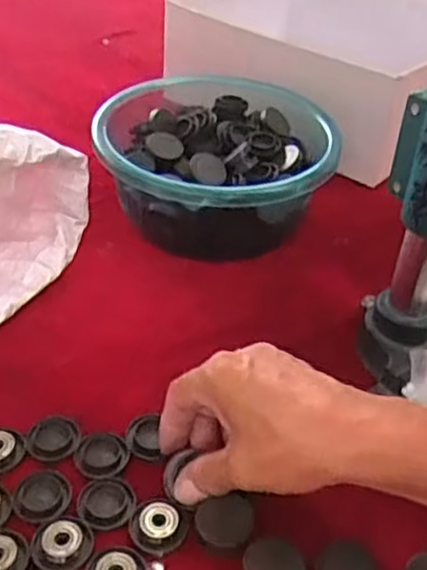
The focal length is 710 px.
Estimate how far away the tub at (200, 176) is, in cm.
63.9
